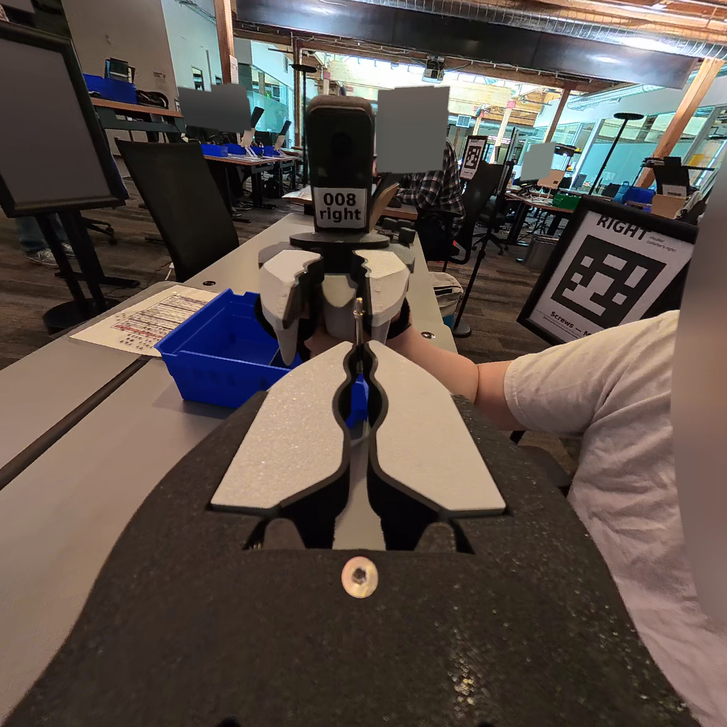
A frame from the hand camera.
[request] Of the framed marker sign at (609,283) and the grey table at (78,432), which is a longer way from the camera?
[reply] The framed marker sign.
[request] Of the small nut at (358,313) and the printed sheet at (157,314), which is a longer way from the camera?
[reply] The printed sheet.
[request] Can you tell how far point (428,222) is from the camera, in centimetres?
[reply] 210.9 cm.
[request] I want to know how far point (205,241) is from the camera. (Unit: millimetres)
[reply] 1228 mm.
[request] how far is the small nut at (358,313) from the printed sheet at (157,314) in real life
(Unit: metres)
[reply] 0.683 m.
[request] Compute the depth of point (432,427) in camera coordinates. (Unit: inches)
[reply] 3.3 in.
